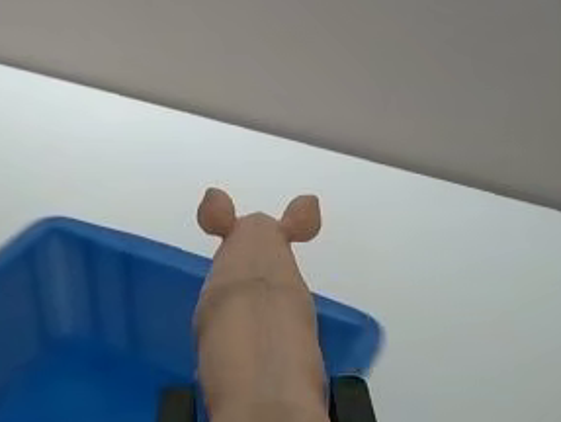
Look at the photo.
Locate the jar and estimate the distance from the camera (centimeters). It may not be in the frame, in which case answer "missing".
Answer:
missing
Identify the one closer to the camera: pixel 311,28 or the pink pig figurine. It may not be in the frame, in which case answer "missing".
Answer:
the pink pig figurine
